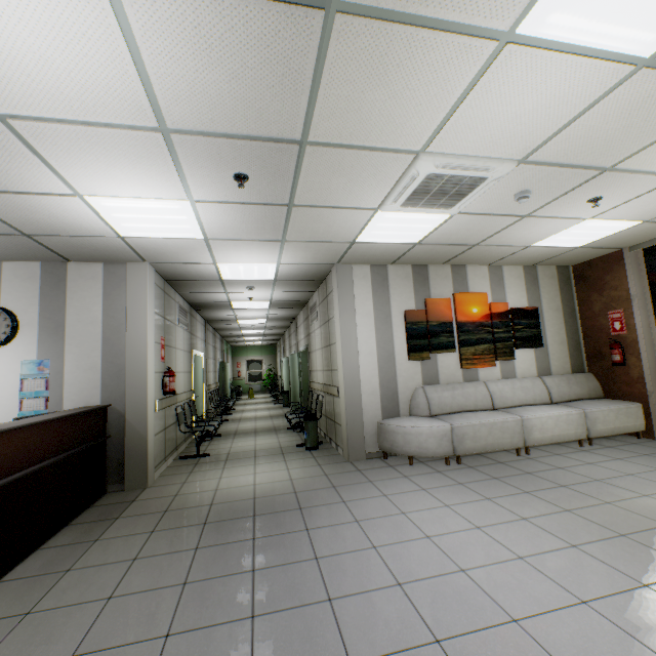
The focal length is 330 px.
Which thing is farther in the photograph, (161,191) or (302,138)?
(161,191)

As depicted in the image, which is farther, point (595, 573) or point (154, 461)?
point (154, 461)

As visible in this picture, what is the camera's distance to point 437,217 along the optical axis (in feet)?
13.4

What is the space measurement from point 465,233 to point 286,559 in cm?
442

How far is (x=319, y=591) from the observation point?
2.27 m

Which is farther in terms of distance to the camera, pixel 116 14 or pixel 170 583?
pixel 170 583

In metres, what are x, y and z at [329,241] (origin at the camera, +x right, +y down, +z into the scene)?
(0.02, -1.23, 4.66)

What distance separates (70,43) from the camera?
67.2 inches

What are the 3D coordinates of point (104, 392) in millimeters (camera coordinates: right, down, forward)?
(-3209, 918, 4699)

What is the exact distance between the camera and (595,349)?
6371 mm

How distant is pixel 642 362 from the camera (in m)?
5.58

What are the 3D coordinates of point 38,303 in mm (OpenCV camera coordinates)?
(-4117, -343, 4664)

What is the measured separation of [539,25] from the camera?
1.76m

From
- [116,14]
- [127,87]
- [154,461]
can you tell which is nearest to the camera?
[116,14]

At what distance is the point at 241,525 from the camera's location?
3.33m

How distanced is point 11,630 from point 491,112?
4734 mm

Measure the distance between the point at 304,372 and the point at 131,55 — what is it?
360 inches

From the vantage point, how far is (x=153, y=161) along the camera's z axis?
2.68 m

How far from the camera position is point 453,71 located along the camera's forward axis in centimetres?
201

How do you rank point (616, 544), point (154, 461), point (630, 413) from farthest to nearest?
point (630, 413) → point (154, 461) → point (616, 544)

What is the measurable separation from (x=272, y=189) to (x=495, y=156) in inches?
80.8

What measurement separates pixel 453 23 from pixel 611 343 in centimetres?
638

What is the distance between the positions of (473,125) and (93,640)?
4.27m
